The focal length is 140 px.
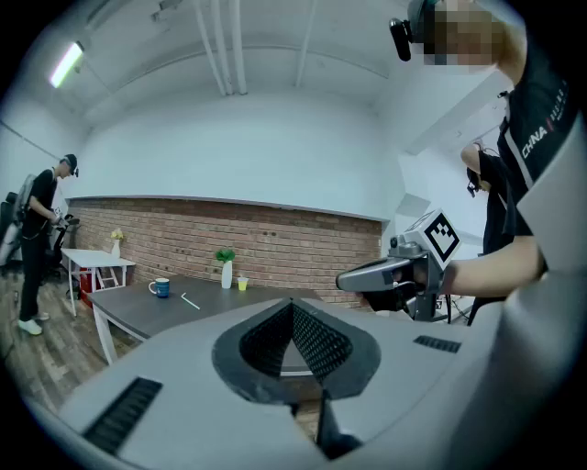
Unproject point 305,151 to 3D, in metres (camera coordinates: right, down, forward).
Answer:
(0.114, -0.741, 1.152)

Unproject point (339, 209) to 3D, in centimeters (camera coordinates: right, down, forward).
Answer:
(39.4, -19.1, 113.0)

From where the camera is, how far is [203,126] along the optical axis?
1074 millimetres

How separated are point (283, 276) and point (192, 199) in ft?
3.487

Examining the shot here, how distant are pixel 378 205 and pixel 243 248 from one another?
51.23 inches

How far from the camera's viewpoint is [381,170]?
1.253 m

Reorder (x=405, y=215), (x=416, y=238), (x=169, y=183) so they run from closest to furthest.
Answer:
(x=416, y=238) → (x=169, y=183) → (x=405, y=215)

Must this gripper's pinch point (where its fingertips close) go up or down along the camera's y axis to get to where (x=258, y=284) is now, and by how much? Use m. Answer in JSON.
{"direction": "down", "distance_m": 0.384}

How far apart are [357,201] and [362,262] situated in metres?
0.583

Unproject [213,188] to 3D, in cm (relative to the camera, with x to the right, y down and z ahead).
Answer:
(-65.9, -35.9, 101.9)

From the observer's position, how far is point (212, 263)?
3.525 ft

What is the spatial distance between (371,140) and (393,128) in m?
0.341

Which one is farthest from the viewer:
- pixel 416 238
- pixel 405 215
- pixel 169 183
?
pixel 405 215

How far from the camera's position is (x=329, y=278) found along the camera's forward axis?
1.183 meters

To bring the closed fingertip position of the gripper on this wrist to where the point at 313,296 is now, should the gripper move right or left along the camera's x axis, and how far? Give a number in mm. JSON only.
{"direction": "right", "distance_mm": 141}

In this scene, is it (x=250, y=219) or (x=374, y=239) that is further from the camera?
(x=374, y=239)

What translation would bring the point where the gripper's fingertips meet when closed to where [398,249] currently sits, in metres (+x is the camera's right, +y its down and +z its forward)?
(0.160, -0.026, 0.080)

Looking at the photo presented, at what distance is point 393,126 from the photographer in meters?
1.166

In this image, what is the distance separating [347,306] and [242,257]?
1.055 meters

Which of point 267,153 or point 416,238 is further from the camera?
point 267,153

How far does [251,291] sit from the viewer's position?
946 millimetres

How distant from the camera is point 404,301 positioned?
0.532ft

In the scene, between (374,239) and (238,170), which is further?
(374,239)

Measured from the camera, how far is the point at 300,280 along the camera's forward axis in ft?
3.773

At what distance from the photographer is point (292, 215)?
1218mm

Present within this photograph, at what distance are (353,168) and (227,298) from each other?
1.478 metres

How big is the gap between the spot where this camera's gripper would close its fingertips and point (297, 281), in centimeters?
110.0
